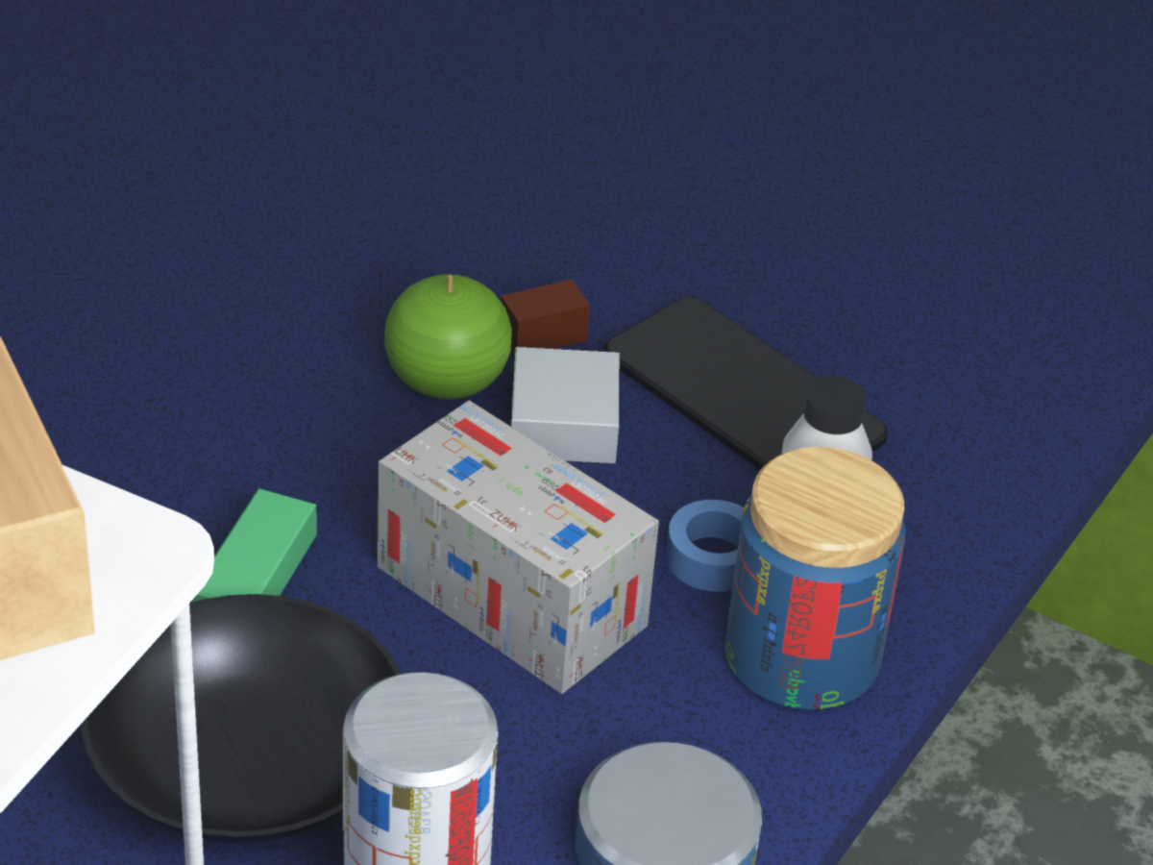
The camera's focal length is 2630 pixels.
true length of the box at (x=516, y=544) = 0.5 ft
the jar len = 0.4 ft
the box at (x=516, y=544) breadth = 0.3 ft
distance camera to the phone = 4.9 ft
